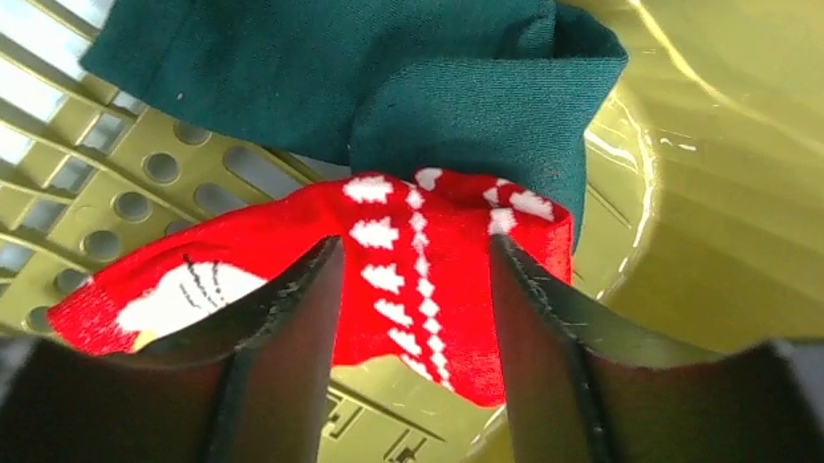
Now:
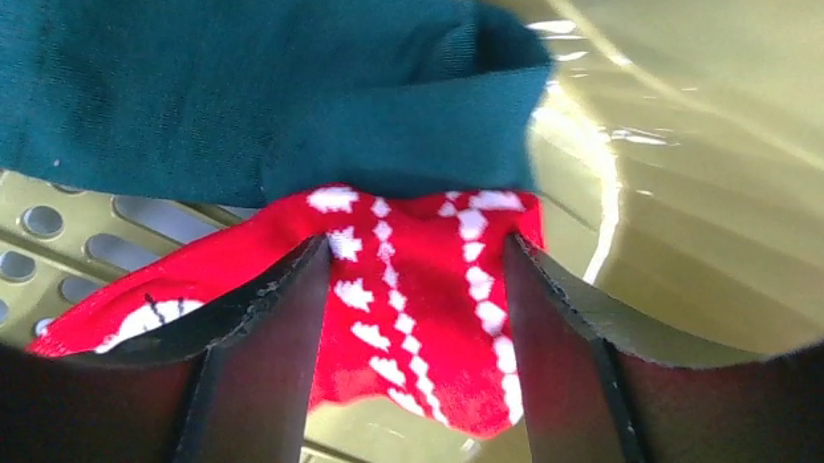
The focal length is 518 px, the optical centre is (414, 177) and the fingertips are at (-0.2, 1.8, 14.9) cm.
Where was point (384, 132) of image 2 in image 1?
[463, 104]
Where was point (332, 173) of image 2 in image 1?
[412, 136]
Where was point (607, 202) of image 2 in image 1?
[645, 199]
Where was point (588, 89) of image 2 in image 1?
[644, 94]
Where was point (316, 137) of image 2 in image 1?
[404, 100]
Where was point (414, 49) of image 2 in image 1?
[501, 33]
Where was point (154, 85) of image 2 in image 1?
[273, 36]
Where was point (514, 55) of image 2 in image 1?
[587, 50]
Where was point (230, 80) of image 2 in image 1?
[337, 40]
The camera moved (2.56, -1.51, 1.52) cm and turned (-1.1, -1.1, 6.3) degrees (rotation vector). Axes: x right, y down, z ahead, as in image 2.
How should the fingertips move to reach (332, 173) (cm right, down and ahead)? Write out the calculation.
Match in image 1: (412, 136)
Lens distortion: small
With the camera's turn undone = (412, 136) rotated by (1.1, 1.1, -6.3) degrees = (417, 126)
Parallax in x = 417 - 332 = 85 px
Pixels from centre = 417 - 414 = 3 px
Depth = (focal length * move right - pixels from centre * move ahead) / parallax = (518 * 2.56 - 3 * 1.52) / 85 = (1326.08 - 4.56) / 85 = 1321.52 / 85 = 15.5 cm
Right of the camera = (x - centre x) * depth / focal length = (332 - 414) * 15.5 / 518 = -2.5 cm
Down from the camera = (y - centre y) * depth / focal length = (173 - 177) * 15.5 / 518 = -0.1 cm
From the fingertips = (right, down, depth) - fingertips = (-2.5, -0.1, 15.5) - (-0.2, 1.8, 14.9) = (-2.3, -1.9, 0.6) cm
Between the fingers? no
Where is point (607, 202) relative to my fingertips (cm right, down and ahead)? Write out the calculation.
Match in image 1: (645, 199)
Lens distortion: small
With the camera's turn undone = (645, 199) rotated by (1.1, 1.1, -6.3) degrees = (657, 163)
Parallax in x = 657 - 607 = 50 px
Pixels from centre = 657 - 414 = 243 px
Depth = (focal length * move right - pixels from centre * move ahead) / parallax = (518 * 2.56 - 243 * 1.52) / 50 = (1326.08 - 369.36) / 50 = 956.72 / 50 = 19.1 cm
Right of the camera = (x - centre x) * depth / focal length = (607 - 414) * 19.1 / 518 = 7.1 cm
Down from the camera = (y - centre y) * depth / focal length = (202 - 177) * 19.1 / 518 = 0.9 cm
From the fingertips = (right, down, depth) - fingertips = (7.1, 0.9, 19.1) - (-0.2, 1.8, 14.9) = (7.3, -0.9, 4.2) cm
Between the fingers? no
